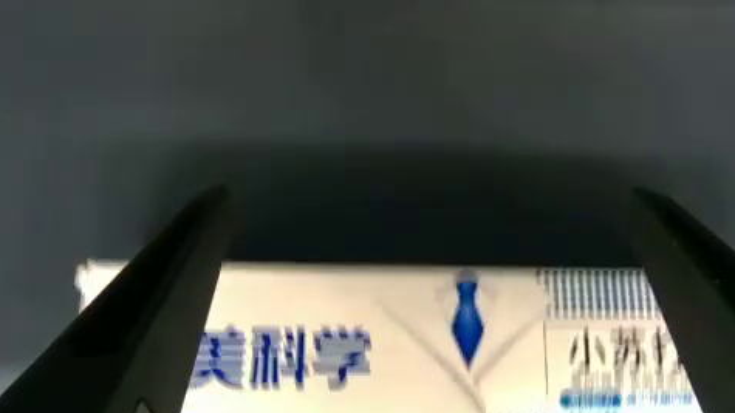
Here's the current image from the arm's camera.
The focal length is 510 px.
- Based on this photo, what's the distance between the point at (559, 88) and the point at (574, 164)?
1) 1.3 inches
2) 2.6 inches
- 1) 1.3 inches
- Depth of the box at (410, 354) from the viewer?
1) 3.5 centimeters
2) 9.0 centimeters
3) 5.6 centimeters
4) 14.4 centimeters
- 4) 14.4 centimeters
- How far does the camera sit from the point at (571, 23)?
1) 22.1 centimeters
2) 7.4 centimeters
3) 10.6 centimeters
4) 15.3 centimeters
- 1) 22.1 centimeters
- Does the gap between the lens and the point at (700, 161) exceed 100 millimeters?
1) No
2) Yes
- 2) Yes
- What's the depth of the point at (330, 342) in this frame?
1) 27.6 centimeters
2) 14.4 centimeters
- 2) 14.4 centimeters
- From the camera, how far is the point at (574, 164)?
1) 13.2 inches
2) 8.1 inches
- 2) 8.1 inches
